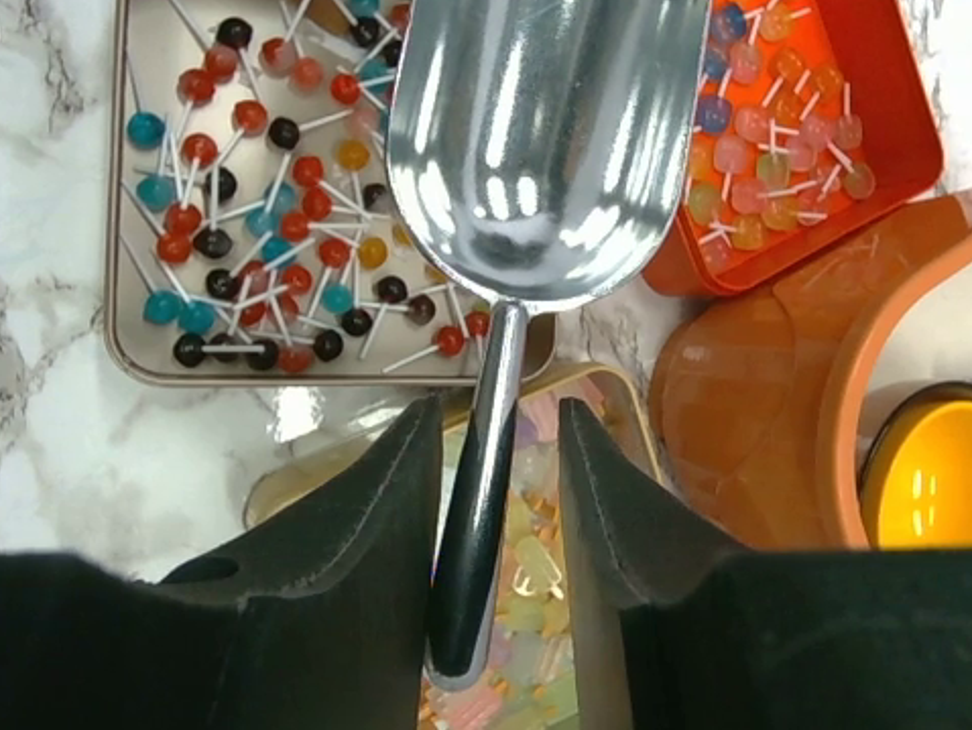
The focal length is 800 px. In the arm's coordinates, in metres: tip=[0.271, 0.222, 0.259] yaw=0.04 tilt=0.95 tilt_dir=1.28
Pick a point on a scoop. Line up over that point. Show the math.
Scoop: at (548, 86)
Going straight down, the gripper lands at: (499, 421)
Offset right in the picture ≈ 0.016 m
Offset up in the picture ≈ 0.067 m
Picture right, in the arm's axes = (cos(yaw), sin(yaw)) = (cos(0.04), sin(0.04)) = (0.999, 0.040)
Picture up, in the arm's axes = (-sin(yaw), cos(yaw)) = (-0.040, 0.999)
Move = offset right × picture right + offset up × picture up = 0.016 × (0.999, 0.040) + 0.067 × (-0.040, 0.999) = (0.013, 0.068) m
New position = tip + move = (0.271, 0.222) + (0.013, 0.068) = (0.284, 0.290) m
Distance to move = √(0.013² + 0.068²) = 0.069 m
Lined up to begin with (within 0.02 m)? 0.069 ≥ 0.02, so no
